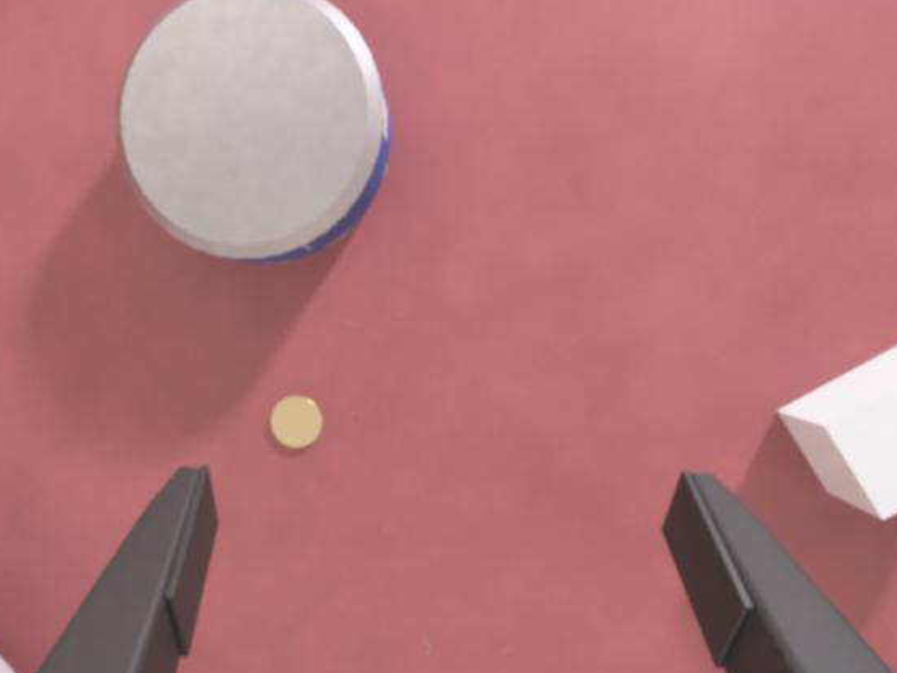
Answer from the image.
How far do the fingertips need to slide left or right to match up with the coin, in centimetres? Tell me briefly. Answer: 3.7 cm to the left, approximately.
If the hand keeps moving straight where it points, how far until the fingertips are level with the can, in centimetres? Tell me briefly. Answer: 13.8 cm in the pointing direction.
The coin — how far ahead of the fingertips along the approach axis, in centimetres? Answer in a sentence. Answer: I'd say 11.3 cm.
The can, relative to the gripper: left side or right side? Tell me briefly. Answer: Left!
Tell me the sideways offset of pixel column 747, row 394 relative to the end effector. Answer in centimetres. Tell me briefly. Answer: Around 11.1 cm to the right.
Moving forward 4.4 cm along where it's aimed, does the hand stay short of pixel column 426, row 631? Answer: Yes.
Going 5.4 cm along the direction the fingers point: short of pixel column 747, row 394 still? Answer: Yes.
